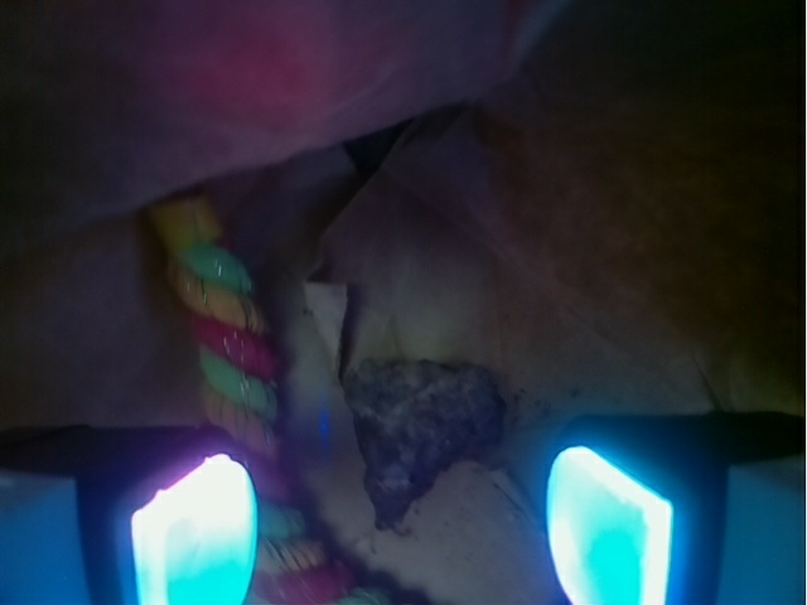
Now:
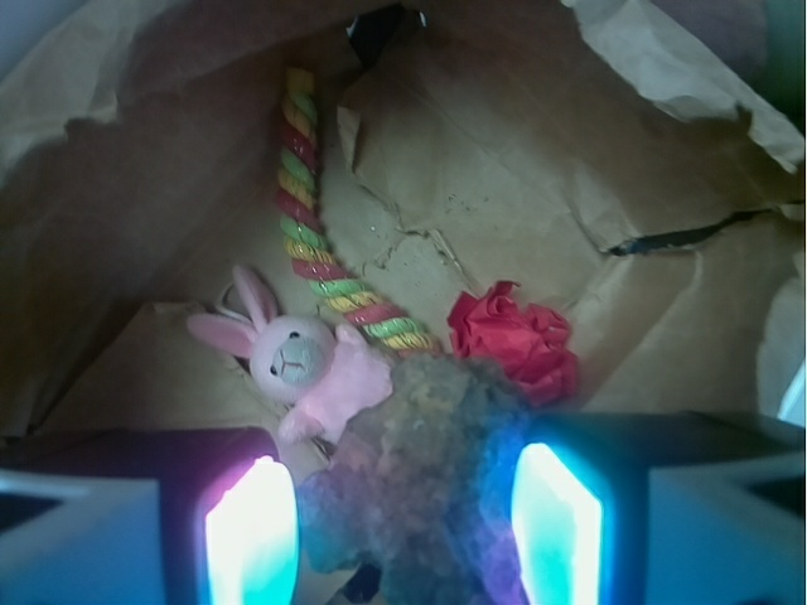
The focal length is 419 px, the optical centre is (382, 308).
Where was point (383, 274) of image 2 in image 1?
[409, 545]
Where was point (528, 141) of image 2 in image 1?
[649, 299]
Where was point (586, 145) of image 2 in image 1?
[767, 320]
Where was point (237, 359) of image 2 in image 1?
out of view
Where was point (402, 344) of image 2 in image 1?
out of view
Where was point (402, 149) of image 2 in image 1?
[429, 317]
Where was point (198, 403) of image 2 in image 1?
out of view
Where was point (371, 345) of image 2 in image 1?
out of view
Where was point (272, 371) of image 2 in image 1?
out of view
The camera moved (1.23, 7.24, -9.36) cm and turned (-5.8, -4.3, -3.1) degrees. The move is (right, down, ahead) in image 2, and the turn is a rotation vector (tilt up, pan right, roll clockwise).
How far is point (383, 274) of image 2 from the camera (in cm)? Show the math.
In image 1: (409, 545)
Lens distortion: small
With the camera's turn undone = (409, 545) rotated by (5.8, 4.3, 3.1) degrees = (427, 495)
Parallax in y = 495 - 274 = 221 px
Pixels from centre = 495 - 308 = 187 px
Depth = (focal length * move down - pixels from centre * move ahead) / parallax = (419 * 7.24 - 187 * (-9.36)) / 221 = (3033.56 - (-1750.32)) / 221 = 4783.88 / 221 = 21.6 cm
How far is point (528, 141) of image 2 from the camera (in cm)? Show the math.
In image 1: (649, 299)
Lens distortion: small
With the camera's turn undone = (649, 299) rotated by (5.8, 4.3, 3.1) degrees = (699, 271)
Parallax in x = 699 - 528 = 171 px
Pixels from centre = 699 - 382 = 317 px
Depth = (focal length * move right - pixels from centre * move ahead) / parallax = (419 * 1.23 - 317 * (-9.36)) / 171 = (515.37 - (-2967.12)) / 171 = 3482.49 / 171 = 20.4 cm
